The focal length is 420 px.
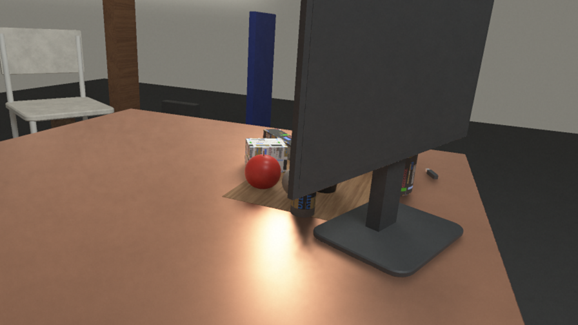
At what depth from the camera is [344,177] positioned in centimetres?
52.6

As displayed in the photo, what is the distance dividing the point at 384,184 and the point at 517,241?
1.805 meters

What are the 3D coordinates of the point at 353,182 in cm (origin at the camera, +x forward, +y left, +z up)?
(89.3, -13.8, -4.4)

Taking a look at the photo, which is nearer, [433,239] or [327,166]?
[327,166]

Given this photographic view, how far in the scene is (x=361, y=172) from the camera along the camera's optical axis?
55.3 cm

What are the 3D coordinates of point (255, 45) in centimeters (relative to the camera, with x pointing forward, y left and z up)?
(233.2, 19.0, 65.6)

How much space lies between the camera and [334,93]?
46.3 cm

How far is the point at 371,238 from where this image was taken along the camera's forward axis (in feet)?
2.087

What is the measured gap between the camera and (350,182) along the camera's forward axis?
0.892 metres

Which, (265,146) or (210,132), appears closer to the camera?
(265,146)

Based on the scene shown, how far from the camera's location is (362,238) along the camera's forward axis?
2.087 ft

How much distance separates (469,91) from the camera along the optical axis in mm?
760

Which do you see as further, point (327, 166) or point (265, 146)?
point (265, 146)

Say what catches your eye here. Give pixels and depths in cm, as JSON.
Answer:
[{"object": "monitor", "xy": [382, 114], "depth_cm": 55.3}]

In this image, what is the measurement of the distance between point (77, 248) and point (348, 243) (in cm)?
38.4

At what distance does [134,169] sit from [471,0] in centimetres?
71.4

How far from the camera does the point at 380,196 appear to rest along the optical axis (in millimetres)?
645

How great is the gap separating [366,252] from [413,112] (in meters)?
0.218
